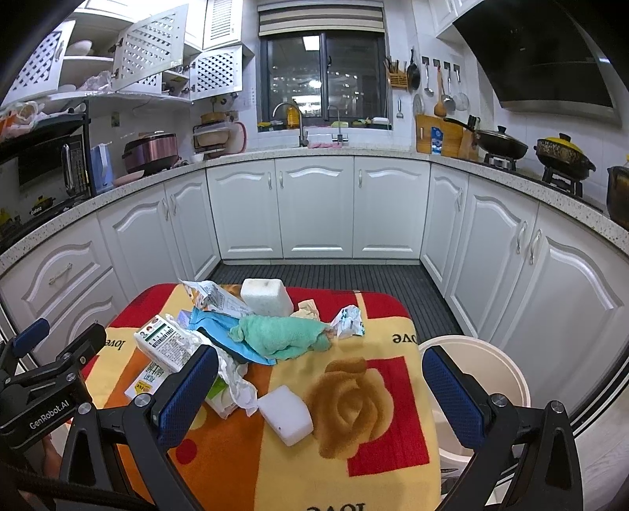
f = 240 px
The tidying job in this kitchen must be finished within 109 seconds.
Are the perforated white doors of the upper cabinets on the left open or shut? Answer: Open
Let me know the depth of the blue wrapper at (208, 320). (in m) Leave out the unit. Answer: 0.285
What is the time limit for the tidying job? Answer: The time limit is 109 seconds.
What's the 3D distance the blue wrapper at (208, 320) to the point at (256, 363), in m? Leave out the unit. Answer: 0.082
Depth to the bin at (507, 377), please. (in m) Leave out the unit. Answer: 0.334
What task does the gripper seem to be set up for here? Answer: Clearing clutter off the table
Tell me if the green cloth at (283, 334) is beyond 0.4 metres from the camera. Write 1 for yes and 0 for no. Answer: 0
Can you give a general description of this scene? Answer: This is a kitchen with white cabinets and a counter that curves around beneath a window. In the foreground, a pile of wrappers, cloth and white blocks sits on a colorful rose-patterned cover, with black gripper jaws at both sides. A round, light-colored bin stands on the floor to the right.
